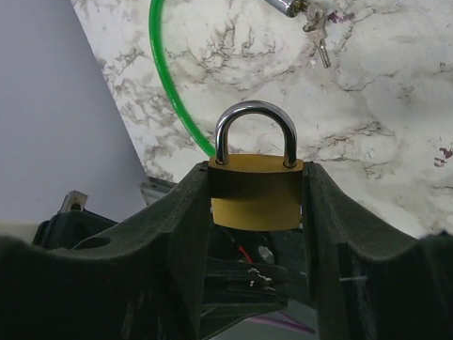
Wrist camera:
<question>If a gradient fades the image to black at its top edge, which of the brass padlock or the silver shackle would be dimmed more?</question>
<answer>The silver shackle</answer>
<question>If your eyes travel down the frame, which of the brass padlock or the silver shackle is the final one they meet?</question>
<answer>The brass padlock</answer>
